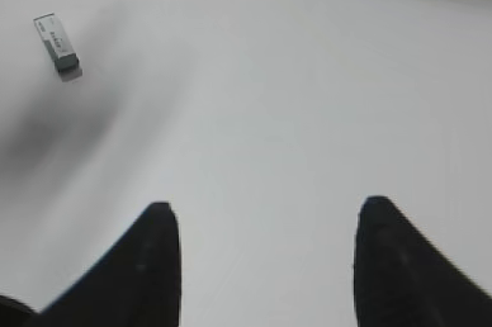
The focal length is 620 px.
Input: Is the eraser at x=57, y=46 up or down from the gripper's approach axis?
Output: down
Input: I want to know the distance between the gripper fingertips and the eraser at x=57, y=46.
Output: 34.7 cm
